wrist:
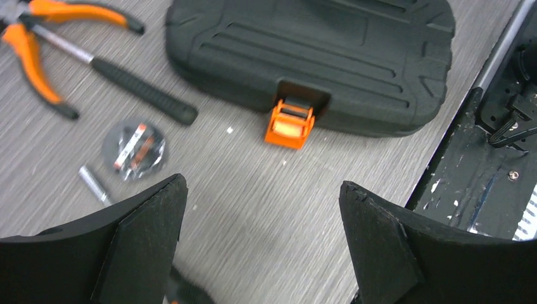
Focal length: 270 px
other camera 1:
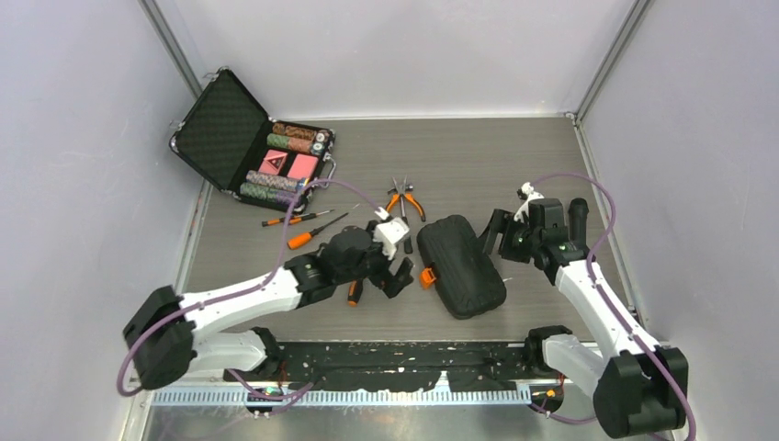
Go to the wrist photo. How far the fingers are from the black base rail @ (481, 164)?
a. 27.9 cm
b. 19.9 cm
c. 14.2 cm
a
